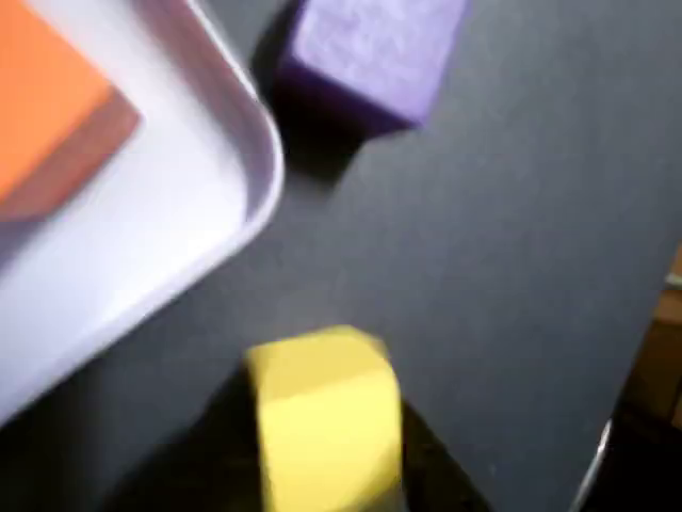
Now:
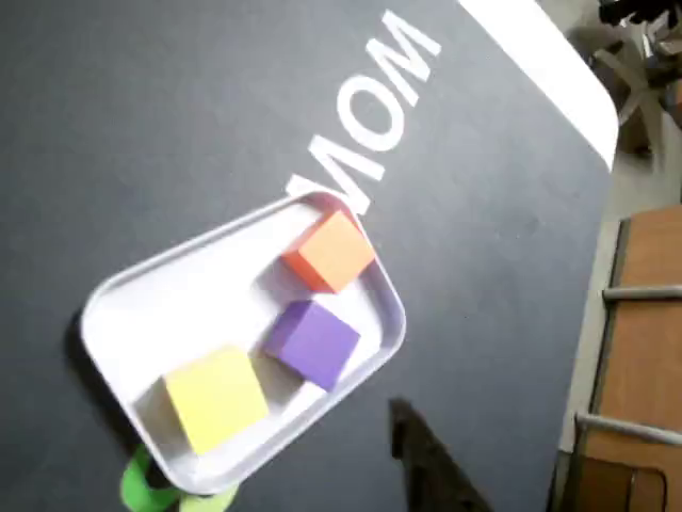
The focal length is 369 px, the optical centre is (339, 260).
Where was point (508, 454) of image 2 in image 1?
[602, 379]
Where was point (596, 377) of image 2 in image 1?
out of view
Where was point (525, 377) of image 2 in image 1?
[653, 255]
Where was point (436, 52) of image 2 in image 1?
out of view
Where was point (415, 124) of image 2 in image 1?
out of view
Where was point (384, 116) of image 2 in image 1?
out of view
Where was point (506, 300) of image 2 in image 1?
[635, 108]
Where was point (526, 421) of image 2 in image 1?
[642, 328]
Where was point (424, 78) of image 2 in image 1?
out of view
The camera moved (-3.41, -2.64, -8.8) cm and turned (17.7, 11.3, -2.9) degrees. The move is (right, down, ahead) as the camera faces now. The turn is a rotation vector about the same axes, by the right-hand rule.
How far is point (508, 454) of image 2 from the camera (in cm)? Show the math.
In image 1: (602, 379)
Lens distortion: small
Corrected for the turn = (602, 379) rotated by (-17.7, -11.3, 2.9) degrees = (527, 512)
Shift in y = 512 − 454 = 58 px
Pixels from centre = 512 − 260 = 252 px
Depth = (focal length × move down − pixels from centre × move ahead) / shift = (369 × (-2.64) − 252 × (-8.8)) / 58 = (-974.16 − (-2217.6)) / 58 = 1243.44 / 58 = 21.4 cm
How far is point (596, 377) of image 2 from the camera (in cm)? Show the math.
In image 1: out of view, so can't triangulate
Estimated depth ≈ 121.9 cm
